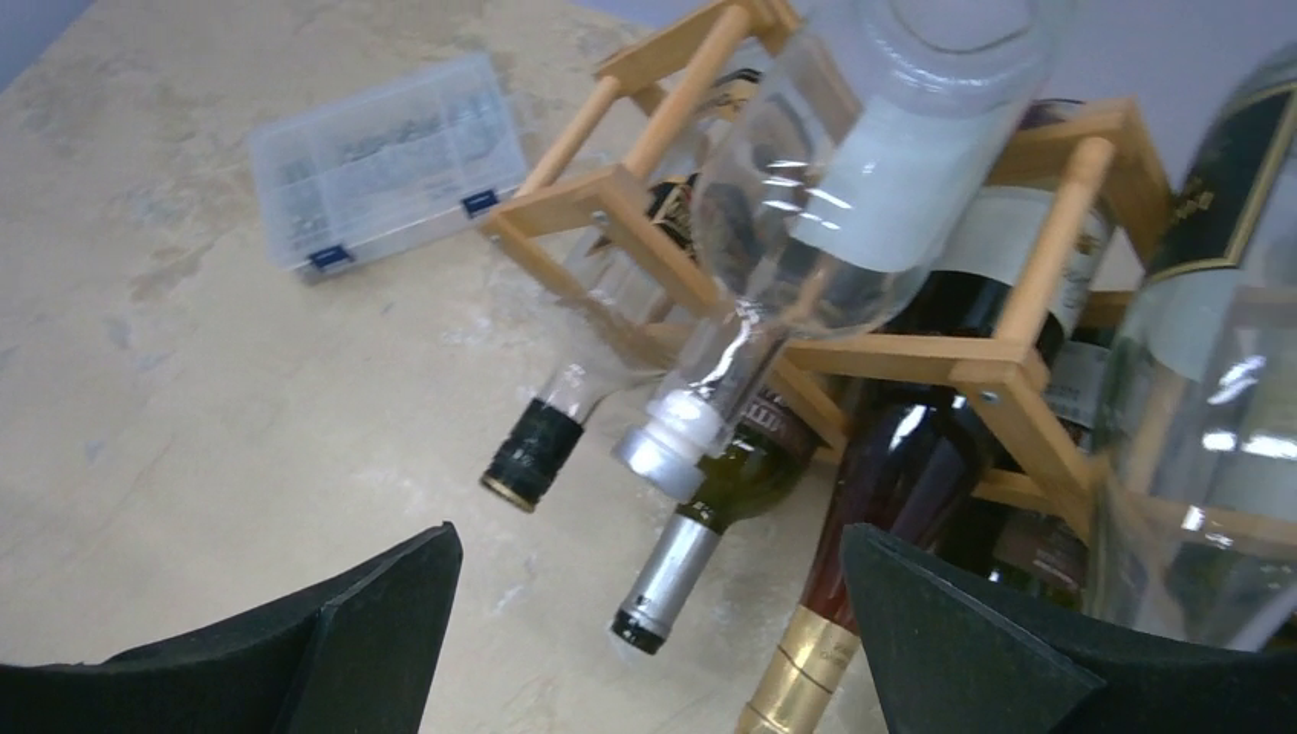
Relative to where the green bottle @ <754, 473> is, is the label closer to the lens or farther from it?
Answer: Closer.
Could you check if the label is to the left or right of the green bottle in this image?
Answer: Right.
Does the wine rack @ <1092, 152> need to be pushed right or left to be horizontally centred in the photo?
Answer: Left.
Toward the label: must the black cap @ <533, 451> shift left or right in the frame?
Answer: Right.
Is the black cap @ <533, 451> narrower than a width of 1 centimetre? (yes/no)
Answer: No.
